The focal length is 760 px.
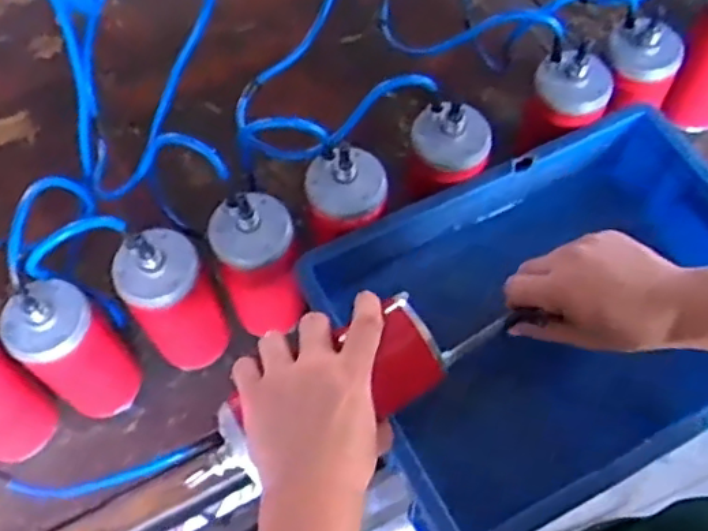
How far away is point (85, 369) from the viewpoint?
71.8 centimetres

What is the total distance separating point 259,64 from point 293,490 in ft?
2.204

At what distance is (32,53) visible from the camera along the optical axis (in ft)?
3.370

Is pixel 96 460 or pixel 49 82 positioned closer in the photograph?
pixel 96 460

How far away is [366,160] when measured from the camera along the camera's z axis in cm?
70.3

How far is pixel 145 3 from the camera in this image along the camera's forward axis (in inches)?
41.93

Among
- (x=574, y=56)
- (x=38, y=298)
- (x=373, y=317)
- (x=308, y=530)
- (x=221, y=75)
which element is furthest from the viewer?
(x=221, y=75)

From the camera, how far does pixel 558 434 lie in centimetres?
72.5

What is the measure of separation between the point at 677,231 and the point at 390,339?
378mm

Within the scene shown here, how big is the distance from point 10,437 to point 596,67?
2.189 ft

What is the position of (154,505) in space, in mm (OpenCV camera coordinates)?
(-193, 233, 736)

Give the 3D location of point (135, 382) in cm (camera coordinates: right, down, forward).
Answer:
(-22.0, 11.8, 76.6)

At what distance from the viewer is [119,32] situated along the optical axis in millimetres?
1062

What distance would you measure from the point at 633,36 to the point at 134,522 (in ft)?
2.246

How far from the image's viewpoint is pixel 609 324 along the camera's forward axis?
0.583m

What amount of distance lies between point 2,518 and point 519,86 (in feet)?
2.429

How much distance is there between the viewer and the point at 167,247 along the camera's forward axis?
670 millimetres

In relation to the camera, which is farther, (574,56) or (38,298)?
(574,56)

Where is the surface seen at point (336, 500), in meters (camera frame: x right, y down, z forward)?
(-0.012, 0.155, 0.503)

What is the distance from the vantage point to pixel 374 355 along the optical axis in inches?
21.97

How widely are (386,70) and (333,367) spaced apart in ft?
1.567

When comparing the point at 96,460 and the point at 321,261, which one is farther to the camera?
the point at 96,460

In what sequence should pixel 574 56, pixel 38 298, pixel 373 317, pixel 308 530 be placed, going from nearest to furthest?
pixel 308 530
pixel 373 317
pixel 38 298
pixel 574 56
